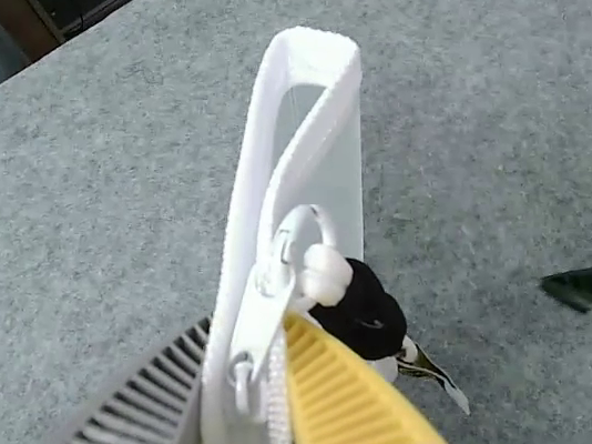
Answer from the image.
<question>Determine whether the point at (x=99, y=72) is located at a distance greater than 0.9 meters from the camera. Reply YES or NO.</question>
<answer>NO.</answer>
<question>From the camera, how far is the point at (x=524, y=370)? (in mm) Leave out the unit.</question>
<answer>296</answer>
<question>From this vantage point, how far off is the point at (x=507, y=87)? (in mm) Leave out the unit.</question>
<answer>375</answer>
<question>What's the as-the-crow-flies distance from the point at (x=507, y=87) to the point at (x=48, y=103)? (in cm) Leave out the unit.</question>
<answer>36.2</answer>
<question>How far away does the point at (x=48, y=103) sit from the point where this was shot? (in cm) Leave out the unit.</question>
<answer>41.8</answer>
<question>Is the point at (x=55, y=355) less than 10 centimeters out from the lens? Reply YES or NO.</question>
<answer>NO.</answer>
